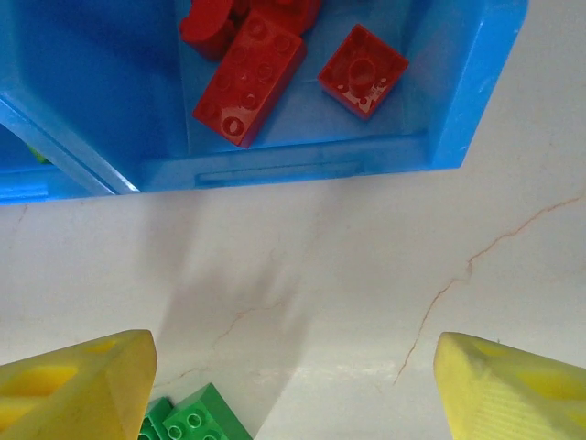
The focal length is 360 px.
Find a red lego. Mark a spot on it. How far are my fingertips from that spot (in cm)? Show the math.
Where the fingertips would meet: at (296, 348), depth ≈ 9.4 cm
Red lego: at (361, 73), depth ≈ 17.7 cm
Ahead = object depth - fingertip depth = 17.7 - 9.4 = 8.3 cm
Right of the fingertips ≈ 3.3 cm
Down from the fingertips ≈ -10.6 cm
Distance = sqrt(ahead^2 + right^2 + down^2) = sqrt(8.3^2 + 3.3^2 + (-10.6)^2) = 13.9 cm
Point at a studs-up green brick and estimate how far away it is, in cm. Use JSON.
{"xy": [202, 417], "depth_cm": 21.4}
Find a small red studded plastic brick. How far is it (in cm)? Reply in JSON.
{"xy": [296, 16], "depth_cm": 17.8}
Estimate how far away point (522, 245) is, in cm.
19.4
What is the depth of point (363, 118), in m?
0.19
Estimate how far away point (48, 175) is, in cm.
17.3
